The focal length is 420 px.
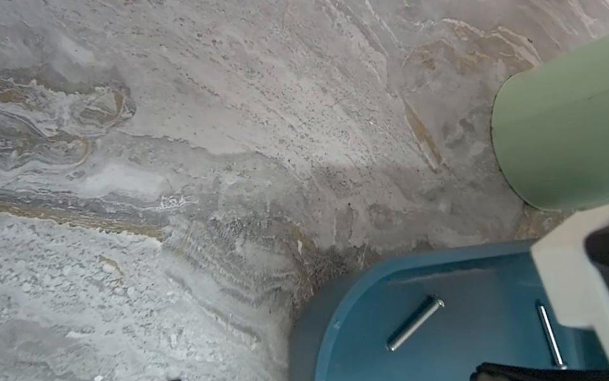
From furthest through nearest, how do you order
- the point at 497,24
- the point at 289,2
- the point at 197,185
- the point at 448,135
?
1. the point at 497,24
2. the point at 448,135
3. the point at 289,2
4. the point at 197,185

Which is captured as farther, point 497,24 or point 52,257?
point 497,24

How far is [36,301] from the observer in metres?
0.196

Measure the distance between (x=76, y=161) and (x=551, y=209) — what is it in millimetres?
306

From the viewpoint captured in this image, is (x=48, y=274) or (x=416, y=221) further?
(x=416, y=221)

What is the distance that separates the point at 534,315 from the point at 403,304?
0.110m

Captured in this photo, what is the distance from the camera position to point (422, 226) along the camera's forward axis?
27.2cm

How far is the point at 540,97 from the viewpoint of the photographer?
26.4 centimetres

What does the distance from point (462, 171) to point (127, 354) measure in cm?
22.3

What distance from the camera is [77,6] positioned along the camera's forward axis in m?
0.211

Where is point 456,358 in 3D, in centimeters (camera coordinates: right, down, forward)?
(9.5, 9.7, 26.8)

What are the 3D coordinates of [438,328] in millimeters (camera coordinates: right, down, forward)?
(83, 79, 265)

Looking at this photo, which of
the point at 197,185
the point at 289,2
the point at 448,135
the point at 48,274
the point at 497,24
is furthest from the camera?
the point at 497,24

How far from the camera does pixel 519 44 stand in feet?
1.055

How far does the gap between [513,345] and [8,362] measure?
28.2 cm

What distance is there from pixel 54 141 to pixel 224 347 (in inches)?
4.84

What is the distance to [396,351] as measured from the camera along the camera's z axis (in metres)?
0.253

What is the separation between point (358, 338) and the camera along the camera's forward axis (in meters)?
0.244

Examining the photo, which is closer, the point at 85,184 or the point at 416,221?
the point at 85,184

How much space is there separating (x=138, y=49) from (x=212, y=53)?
37 millimetres

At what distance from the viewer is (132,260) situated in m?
0.211

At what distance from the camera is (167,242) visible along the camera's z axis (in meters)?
0.217

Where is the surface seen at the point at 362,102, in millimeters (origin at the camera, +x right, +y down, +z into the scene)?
(37, -53, 264)
